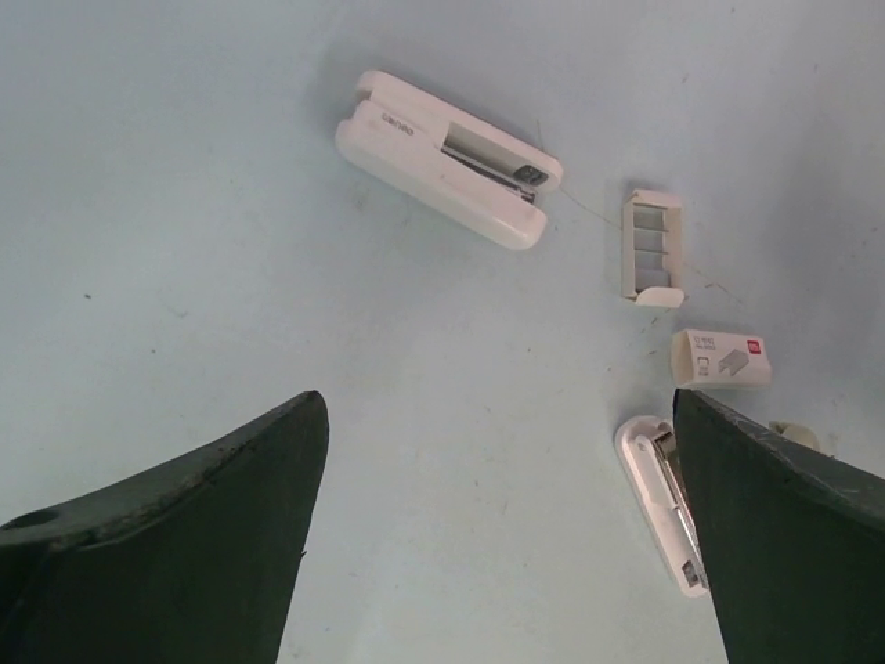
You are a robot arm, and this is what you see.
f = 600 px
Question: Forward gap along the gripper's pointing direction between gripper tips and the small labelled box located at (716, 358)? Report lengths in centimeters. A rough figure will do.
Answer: 12

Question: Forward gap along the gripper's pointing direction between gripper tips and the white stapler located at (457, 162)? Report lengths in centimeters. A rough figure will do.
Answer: 15

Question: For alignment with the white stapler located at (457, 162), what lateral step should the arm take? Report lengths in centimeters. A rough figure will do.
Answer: left: 2

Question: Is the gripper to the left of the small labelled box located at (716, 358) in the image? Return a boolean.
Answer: True

